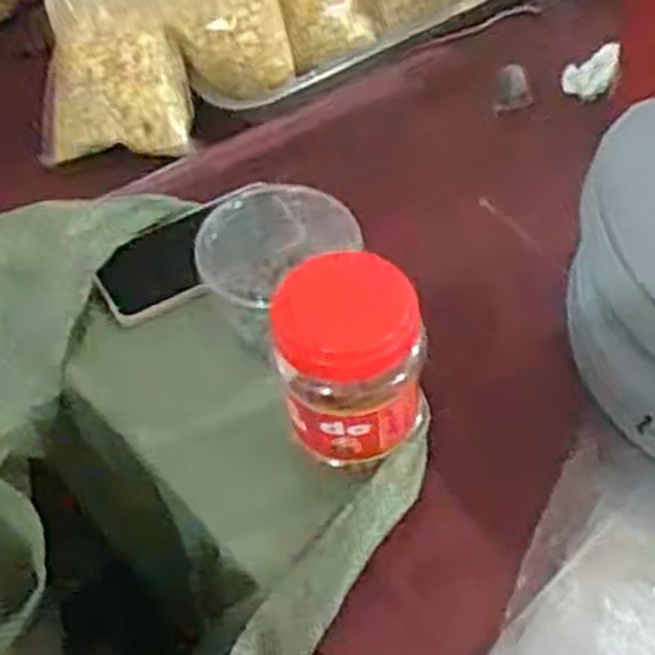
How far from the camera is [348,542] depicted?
572mm

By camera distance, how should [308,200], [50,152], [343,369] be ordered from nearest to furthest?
[343,369], [308,200], [50,152]

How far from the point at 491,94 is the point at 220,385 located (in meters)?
0.371

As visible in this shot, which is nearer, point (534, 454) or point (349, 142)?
point (534, 454)

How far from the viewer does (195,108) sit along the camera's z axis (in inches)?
32.66

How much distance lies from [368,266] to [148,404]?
0.207 metres

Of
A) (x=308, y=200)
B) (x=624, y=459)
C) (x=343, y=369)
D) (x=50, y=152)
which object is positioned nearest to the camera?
(x=343, y=369)

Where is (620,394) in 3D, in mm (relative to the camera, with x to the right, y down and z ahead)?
(193, 44, 601)

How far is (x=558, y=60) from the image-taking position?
85.2 cm

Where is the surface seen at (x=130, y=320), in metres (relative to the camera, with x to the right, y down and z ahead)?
(-0.143, -0.003, 0.709)

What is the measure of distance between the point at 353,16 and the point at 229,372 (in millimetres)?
356

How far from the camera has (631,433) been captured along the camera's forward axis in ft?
1.956

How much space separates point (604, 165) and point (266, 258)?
251 millimetres

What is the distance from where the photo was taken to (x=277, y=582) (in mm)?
576

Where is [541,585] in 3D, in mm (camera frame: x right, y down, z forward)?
(131, 158, 552)

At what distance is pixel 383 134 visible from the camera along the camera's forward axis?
0.830 m

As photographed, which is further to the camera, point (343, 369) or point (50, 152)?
point (50, 152)

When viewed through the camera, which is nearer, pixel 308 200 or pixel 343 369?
pixel 343 369

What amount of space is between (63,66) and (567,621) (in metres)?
0.571

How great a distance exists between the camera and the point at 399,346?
54.1 centimetres

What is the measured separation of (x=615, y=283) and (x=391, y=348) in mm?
180

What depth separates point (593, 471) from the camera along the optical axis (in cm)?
60.2

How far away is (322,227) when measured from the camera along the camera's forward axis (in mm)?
696
